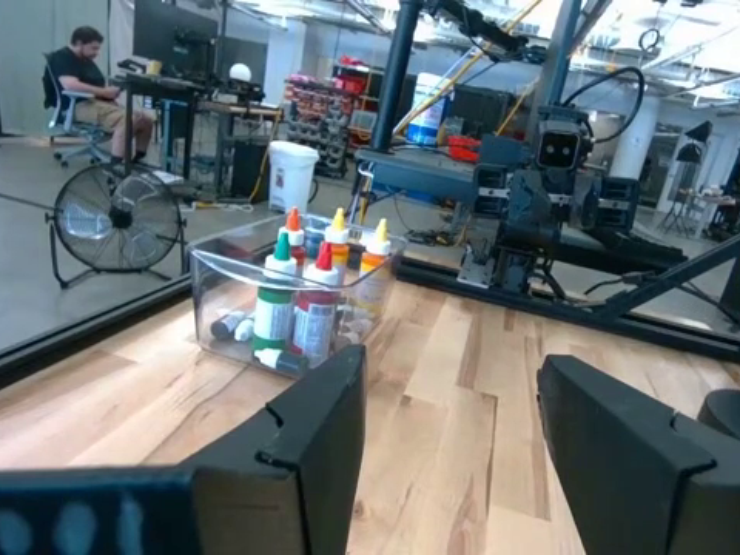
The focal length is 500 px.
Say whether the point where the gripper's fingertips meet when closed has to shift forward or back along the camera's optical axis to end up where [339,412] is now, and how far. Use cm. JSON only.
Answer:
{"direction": "back", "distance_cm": 3.0}

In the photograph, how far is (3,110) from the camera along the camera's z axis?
4.470m

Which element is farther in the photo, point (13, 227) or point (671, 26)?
point (671, 26)

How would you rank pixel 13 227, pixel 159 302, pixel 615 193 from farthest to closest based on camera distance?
pixel 13 227
pixel 615 193
pixel 159 302

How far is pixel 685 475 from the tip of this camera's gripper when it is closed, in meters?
0.055

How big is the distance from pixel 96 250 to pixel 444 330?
2.495 meters

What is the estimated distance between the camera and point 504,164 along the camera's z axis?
1.965 ft

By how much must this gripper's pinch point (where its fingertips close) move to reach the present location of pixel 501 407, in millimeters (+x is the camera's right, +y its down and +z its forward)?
(95, 93, 316)

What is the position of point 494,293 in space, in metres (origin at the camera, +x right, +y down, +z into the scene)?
(0.183, 0.024, 0.719)

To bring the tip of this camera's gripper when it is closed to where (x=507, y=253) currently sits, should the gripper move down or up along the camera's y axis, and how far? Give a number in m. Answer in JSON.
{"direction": "up", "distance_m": 0.055}

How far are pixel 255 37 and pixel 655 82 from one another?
133.77 inches

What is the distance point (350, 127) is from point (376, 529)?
4.100 metres

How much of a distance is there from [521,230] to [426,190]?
0.459m

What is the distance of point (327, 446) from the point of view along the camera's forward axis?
0.071 meters

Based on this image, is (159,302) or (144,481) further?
(159,302)

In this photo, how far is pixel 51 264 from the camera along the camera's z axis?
2650 mm

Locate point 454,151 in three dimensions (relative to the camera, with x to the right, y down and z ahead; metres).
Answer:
(0.247, -0.366, 1.447)

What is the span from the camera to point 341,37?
439.9cm

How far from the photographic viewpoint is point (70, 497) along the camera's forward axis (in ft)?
0.119

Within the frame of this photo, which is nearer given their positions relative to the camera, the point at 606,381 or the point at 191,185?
the point at 606,381

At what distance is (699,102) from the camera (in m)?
3.730

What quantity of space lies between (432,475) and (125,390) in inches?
8.89

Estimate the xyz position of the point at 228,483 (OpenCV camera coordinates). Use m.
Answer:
(-0.011, 0.017, 0.042)

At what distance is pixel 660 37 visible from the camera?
364.8 cm

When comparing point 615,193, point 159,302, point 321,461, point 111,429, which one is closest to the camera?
point 321,461

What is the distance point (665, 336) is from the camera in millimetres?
662

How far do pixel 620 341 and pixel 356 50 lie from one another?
432.1 centimetres
